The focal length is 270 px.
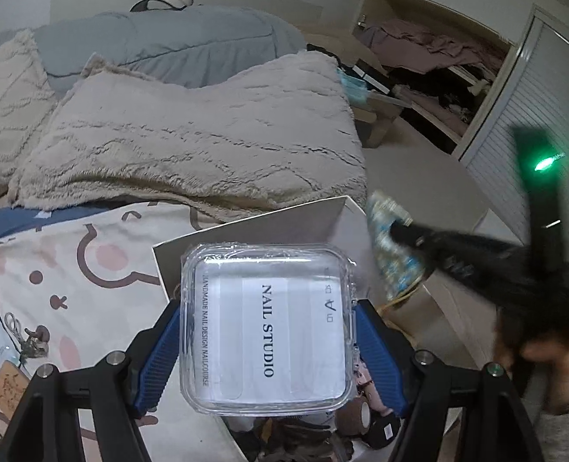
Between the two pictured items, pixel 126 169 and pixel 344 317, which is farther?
pixel 126 169

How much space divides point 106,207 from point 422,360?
0.427 m

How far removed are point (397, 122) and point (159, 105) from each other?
989 mm

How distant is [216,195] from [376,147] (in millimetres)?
630

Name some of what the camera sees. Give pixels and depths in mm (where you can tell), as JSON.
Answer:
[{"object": "pouch", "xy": [388, 218], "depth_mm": 221}, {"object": "white box", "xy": [252, 223], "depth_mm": 292}, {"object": "cartoon-print sheet", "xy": [95, 267], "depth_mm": 293}, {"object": "open closet", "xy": [435, 66], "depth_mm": 837}, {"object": "clear plastic nail case", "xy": [265, 327]}]

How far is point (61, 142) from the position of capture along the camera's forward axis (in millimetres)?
327

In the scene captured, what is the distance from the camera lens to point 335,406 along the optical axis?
0.296 feet

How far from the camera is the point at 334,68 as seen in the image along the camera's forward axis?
50.4 centimetres

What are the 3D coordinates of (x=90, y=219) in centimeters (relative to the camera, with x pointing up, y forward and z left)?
(1.8, 32.0, 28.5)

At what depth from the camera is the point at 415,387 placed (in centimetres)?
6.4

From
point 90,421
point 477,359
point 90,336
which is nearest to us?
point 90,421

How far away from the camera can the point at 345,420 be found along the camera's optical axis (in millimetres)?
213

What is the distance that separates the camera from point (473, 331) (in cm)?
41.3

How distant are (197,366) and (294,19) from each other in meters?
1.337

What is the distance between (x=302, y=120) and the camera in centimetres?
44.9

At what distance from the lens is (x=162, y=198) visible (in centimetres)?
36.8

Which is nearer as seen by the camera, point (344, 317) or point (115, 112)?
point (344, 317)

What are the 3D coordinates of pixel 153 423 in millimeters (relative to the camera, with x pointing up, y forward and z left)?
(-207, 204, 136)
